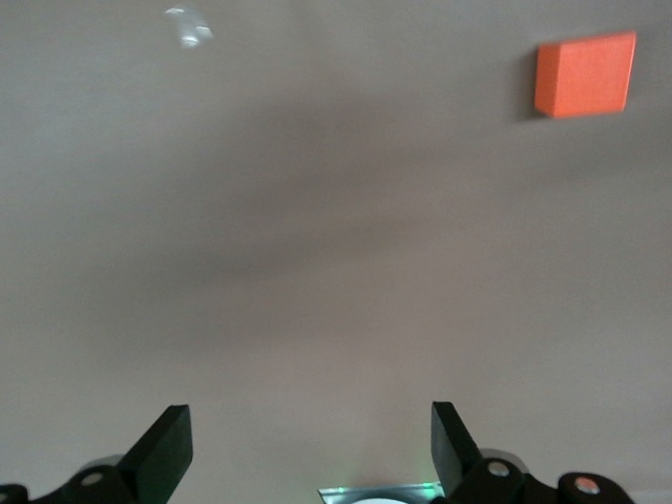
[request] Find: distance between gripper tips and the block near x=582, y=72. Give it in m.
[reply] The block near x=582, y=72 is 0.289 metres away.
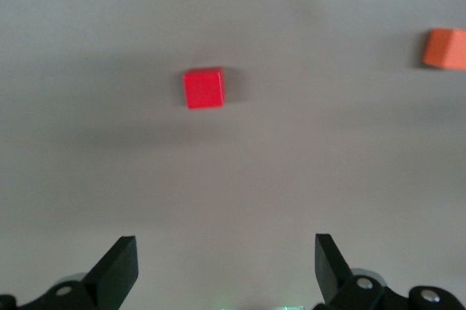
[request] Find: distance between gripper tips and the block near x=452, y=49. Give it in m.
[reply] The block near x=452, y=49 is 0.394 metres away.
